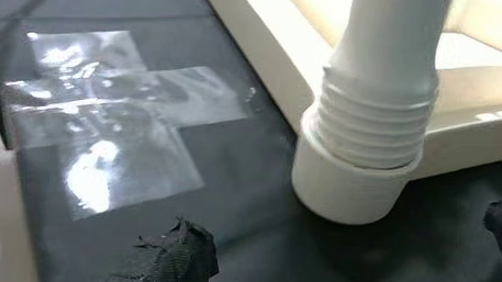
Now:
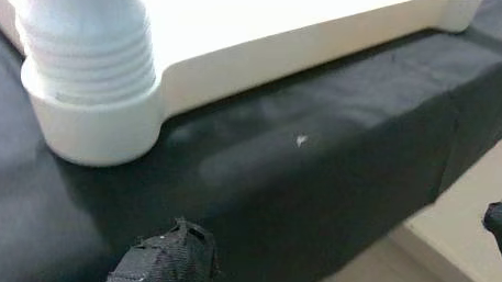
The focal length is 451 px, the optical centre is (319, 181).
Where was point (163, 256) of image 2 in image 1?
on the gripper
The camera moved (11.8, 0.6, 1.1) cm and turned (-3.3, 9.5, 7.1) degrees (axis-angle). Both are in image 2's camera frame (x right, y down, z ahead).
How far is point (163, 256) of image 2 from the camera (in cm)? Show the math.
Same point in image 1: it moves with the camera, so can't triangulate
Depth ≈ 8.1 cm
